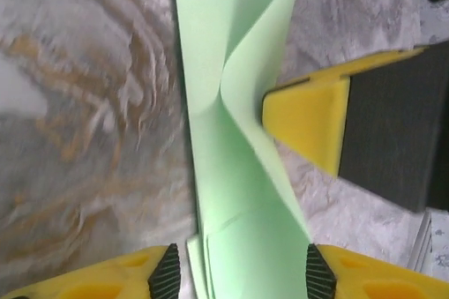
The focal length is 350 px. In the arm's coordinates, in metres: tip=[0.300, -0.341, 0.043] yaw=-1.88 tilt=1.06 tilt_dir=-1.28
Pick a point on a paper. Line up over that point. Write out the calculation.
Paper: pixel (248, 250)
Going straight down, the gripper lands at: (167, 247)
Error right in the picture ~ 0.047 m
Error up in the picture ~ -0.011 m
Picture right, in the arm's axes = (cos(yaw), sin(yaw)) = (cos(-1.88), sin(-1.88)) = (-0.304, -0.953)
Picture up, in the arm's axes = (-sin(yaw), cos(yaw)) = (0.953, -0.304)
Move = error right * picture right + error up * picture up = 0.047 * (-0.304, -0.953) + (-0.011) * (0.953, -0.304) = (-0.025, -0.041) m
Goal = tip + move = (0.300, -0.341) + (-0.025, -0.041) = (0.275, -0.382) m
Length of the move = sqrt((-0.025)**2 + (-0.041)**2) = 0.048 m
Already lined up (within 0.02 m)? 0.048 >= 0.02, so no
